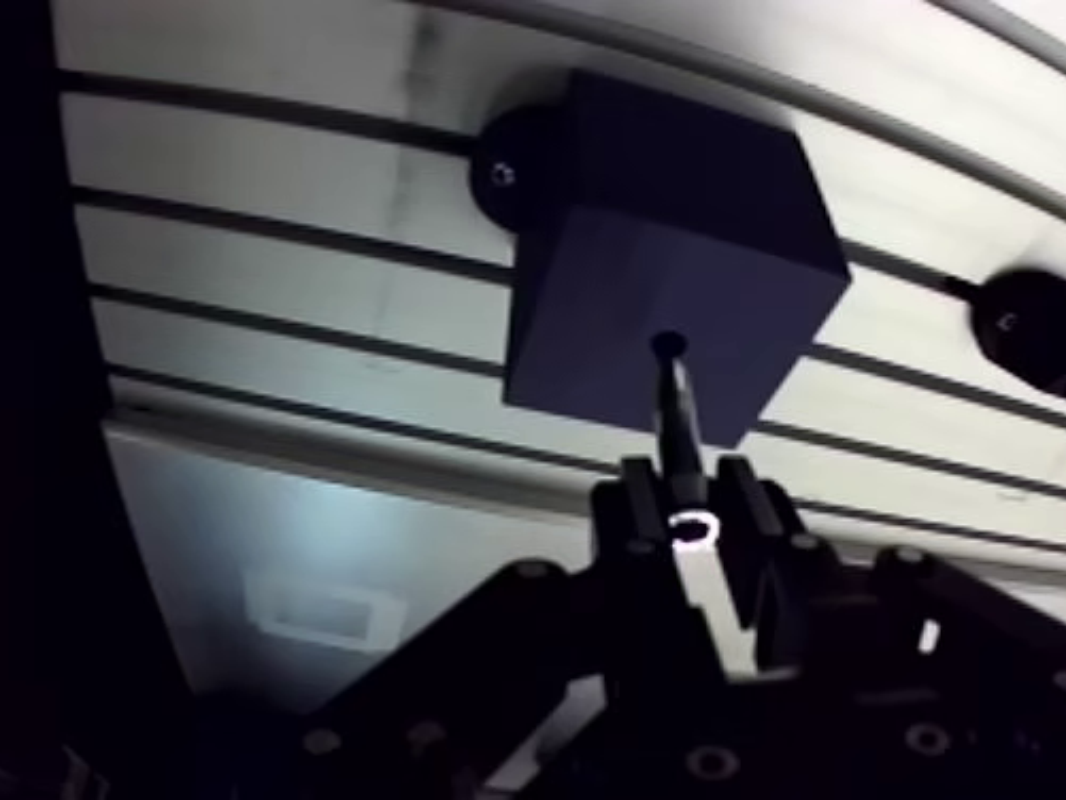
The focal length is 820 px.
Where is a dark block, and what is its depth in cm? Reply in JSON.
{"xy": [681, 239], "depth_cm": 18.8}
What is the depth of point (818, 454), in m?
0.362
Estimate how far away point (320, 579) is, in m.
0.452
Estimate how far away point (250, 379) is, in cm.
33.9
